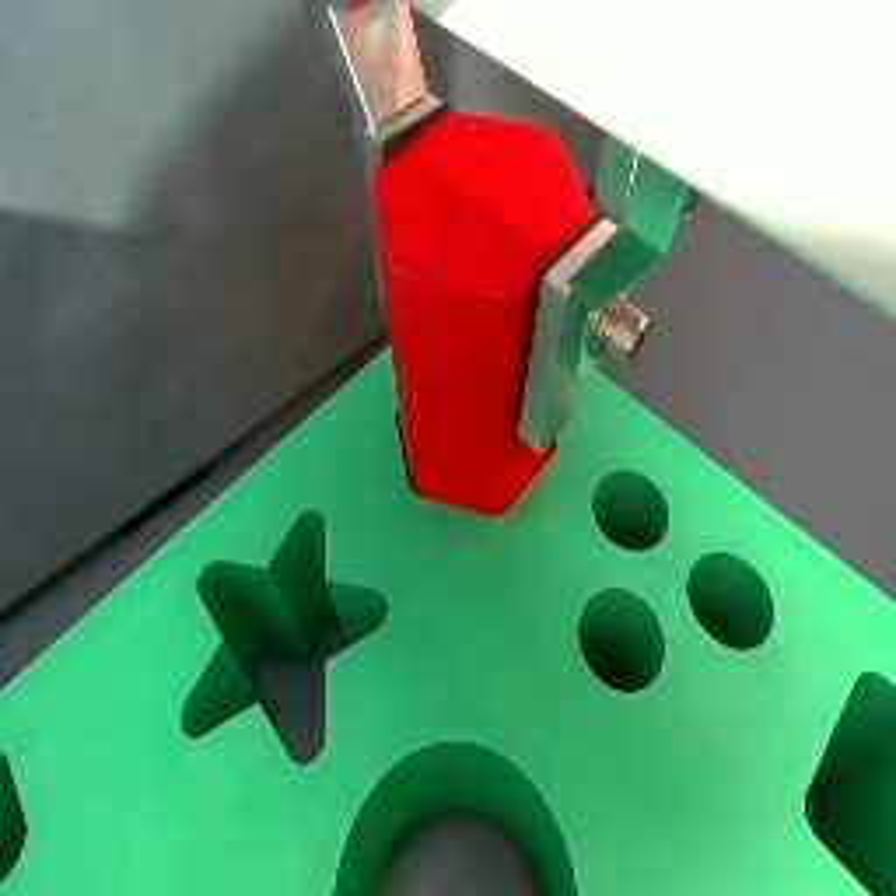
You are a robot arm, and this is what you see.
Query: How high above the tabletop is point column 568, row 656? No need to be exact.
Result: ~5 cm
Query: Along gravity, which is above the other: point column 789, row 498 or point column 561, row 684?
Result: Point column 561, row 684
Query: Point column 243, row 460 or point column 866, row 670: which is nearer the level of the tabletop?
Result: Point column 243, row 460
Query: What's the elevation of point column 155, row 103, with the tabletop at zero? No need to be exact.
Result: ~9 cm
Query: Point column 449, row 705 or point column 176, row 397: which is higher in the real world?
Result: Point column 449, row 705
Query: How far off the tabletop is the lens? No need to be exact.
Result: ~19 cm
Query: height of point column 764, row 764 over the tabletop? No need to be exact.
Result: ~5 cm
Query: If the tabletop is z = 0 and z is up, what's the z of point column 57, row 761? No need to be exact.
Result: ~5 cm
